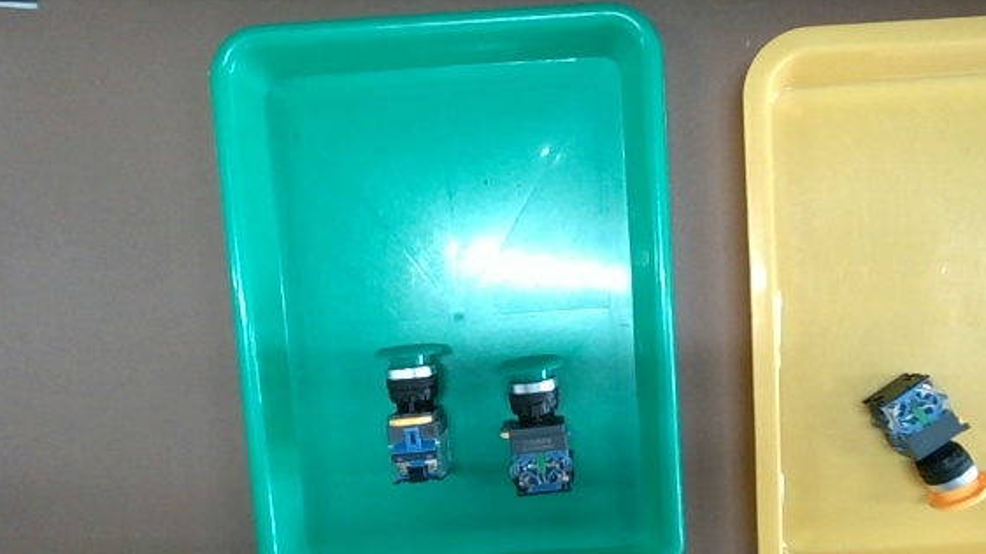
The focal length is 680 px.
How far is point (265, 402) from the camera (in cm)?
39.7
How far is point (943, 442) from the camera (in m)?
0.389
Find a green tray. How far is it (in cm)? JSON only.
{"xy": [448, 179], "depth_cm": 40.3}
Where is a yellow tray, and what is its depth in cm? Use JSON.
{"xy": [932, 160], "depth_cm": 40.1}
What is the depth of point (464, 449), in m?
0.419
